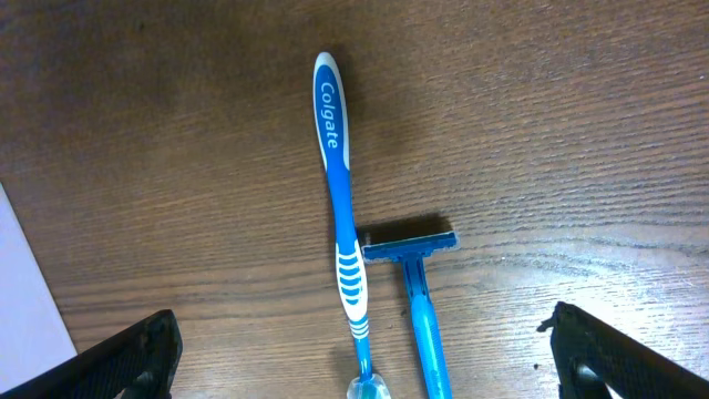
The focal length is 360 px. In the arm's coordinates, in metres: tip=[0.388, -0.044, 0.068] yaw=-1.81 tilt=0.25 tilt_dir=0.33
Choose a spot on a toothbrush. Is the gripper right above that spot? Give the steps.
Toothbrush: at (337, 166)
Going straight down, the gripper lands at: (372, 245)
Gap right in the picture ≈ -0.016 m
Gap up in the picture ≈ 0.034 m
Picture right, in the arm's axes = (cos(yaw), sin(yaw)) = (cos(-1.81), sin(-1.81)) = (-0.237, -0.972)
Picture up, in the arm's axes = (-sin(yaw), cos(yaw)) = (0.972, -0.237)
Move = gap right * picture right + gap up * picture up = -0.016 * (-0.237, -0.972) + 0.034 * (0.972, -0.237) = (0.037, 0.007) m
Goal = tip + move = (0.388, -0.044) + (0.037, 0.007) = (0.425, -0.037) m
Distance to move = sqrt(0.037^2 + 0.007^2) = 0.038 m
Lined up (within 0.02 m)? 0.038 >= 0.02, so no
